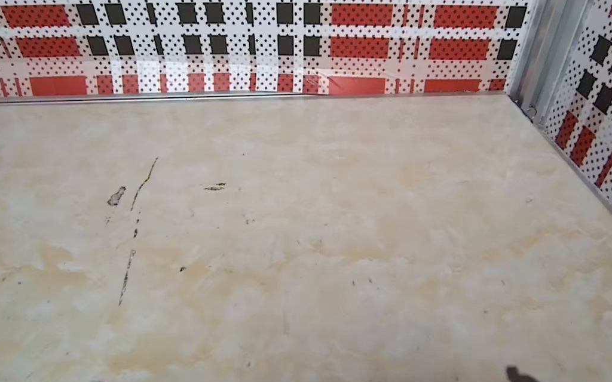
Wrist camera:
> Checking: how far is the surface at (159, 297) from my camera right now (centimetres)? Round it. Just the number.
25
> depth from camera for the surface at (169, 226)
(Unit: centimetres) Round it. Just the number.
30
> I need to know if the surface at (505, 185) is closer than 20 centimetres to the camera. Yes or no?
No
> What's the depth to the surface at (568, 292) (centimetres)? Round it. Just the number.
24
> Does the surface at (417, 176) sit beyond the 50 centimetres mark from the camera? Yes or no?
No
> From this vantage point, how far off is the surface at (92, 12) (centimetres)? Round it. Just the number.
43
